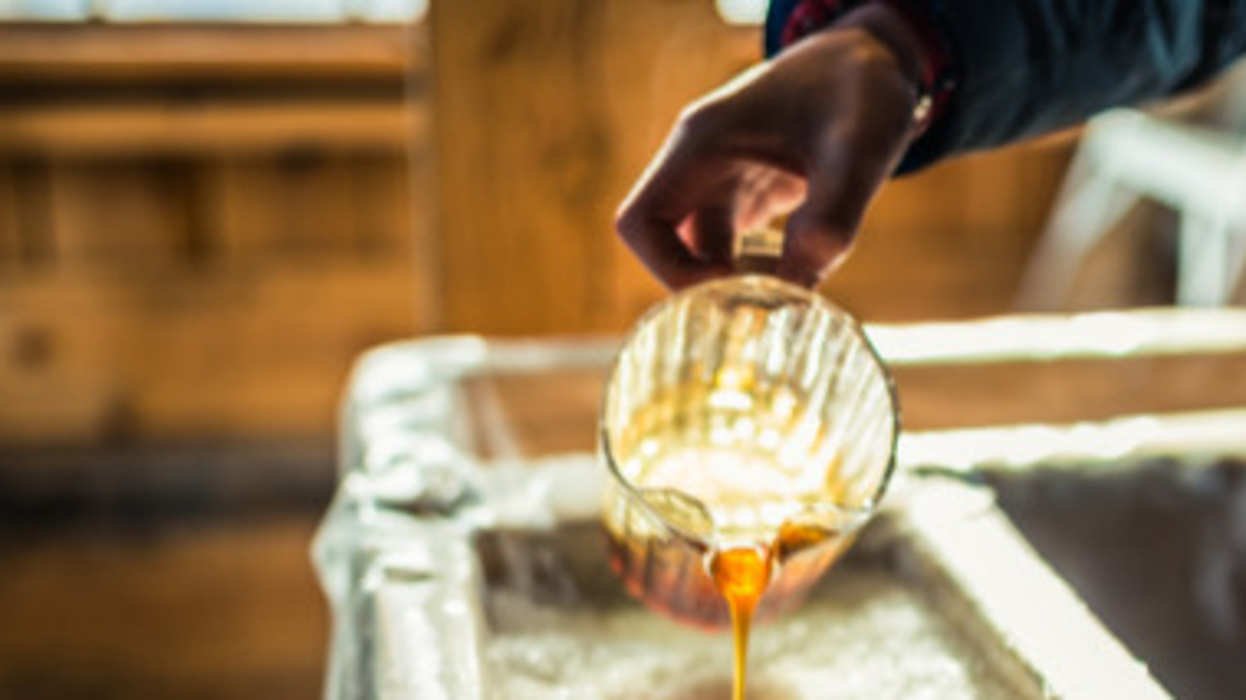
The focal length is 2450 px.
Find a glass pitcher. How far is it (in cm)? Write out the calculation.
Location: (741, 445)
Opposite edges: (675, 616), (803, 290)
Apparent size = √((803 − 675)² + (616 − 290)²) = 350 px
True size ≈ 11.5 cm
Depth = focal length × true size ÷ apparent size = 2450 × 11.5 ÷ 350 = 80.5 cm
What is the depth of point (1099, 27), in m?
0.84
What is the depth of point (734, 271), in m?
0.81
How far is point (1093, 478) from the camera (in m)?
1.04
